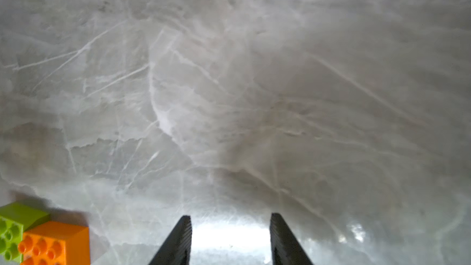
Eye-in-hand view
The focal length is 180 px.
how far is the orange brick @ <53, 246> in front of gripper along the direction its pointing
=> The remaining forward travel before the fingers are even with the orange brick @ <53, 246> is 0.8in.
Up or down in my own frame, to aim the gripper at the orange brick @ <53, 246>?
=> In gripper coordinates, pointing straight at the orange brick @ <53, 246> requires the gripper to move down.
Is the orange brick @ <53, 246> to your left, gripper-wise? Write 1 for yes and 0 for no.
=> 1
